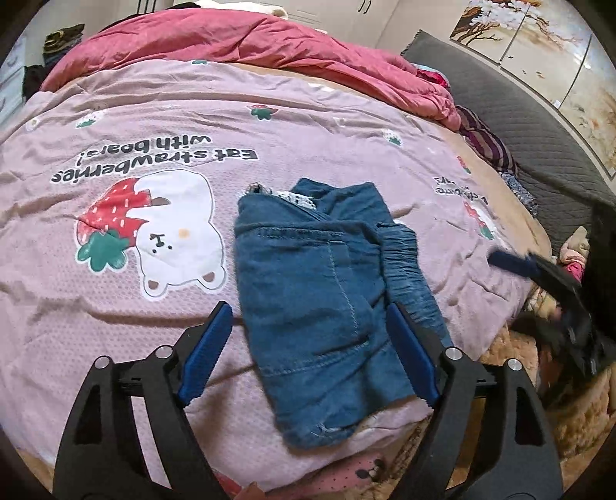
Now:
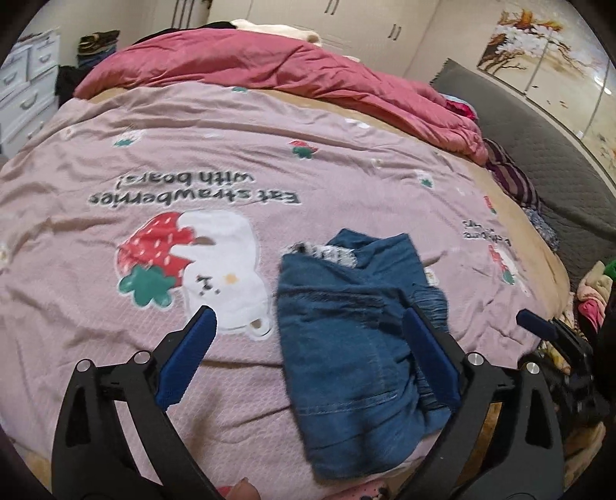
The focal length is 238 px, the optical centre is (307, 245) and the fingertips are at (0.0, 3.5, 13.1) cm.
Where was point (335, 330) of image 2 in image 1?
[297, 272]
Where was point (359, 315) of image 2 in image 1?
[323, 253]
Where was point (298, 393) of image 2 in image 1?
[260, 349]
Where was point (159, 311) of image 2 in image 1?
[114, 273]
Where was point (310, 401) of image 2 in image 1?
[274, 359]
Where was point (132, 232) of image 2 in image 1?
[91, 203]
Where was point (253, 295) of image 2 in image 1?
[206, 248]
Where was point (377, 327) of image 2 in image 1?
[343, 265]
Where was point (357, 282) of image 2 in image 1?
[317, 219]
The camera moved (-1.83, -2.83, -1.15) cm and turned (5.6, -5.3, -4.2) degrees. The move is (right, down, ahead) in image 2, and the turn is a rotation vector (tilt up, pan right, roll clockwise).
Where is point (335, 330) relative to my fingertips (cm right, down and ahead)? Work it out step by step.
In image 1: (297, 272)
Lens distortion: too large to triangulate
Depth ≈ 17.1 cm
Right of the camera ≈ 2.2 cm
Down from the camera ≈ 6.5 cm
Offset = (right, down, depth) − fingertips = (2.2, 6.5, 17.1) − (0.0, 3.5, 13.1) = (2.2, 3.0, 4.0) cm
Between the fingers? no
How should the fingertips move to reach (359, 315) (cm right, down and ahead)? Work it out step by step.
In image 1: (323, 253)
Lens distortion: too large to triangulate
Depth ≈ 17.8 cm
Right of the camera ≈ 4.2 cm
Down from the camera ≈ 5.5 cm
Offset = (right, down, depth) − fingertips = (4.2, 5.5, 17.8) − (0.0, 3.5, 13.1) = (4.2, 2.0, 4.7) cm
Between the fingers? no
